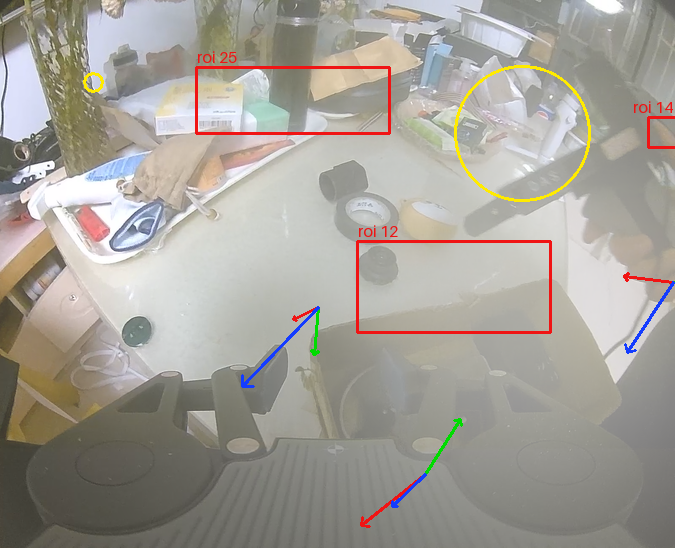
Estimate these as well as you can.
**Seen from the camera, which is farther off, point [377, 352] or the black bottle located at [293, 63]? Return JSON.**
{"value": "black bottle located at [293, 63]"}

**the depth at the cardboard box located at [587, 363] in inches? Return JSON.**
{"value_in": 7.9}

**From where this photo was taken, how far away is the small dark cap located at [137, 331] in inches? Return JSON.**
{"value_in": 9.3}

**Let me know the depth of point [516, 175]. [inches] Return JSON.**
{"value_in": 20.1}

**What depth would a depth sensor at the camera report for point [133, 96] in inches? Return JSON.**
{"value_in": 13.8}

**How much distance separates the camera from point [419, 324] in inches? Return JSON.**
{"value_in": 8.6}

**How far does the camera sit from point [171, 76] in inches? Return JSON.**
{"value_in": 22.7}

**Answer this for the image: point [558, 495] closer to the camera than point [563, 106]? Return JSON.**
{"value": true}

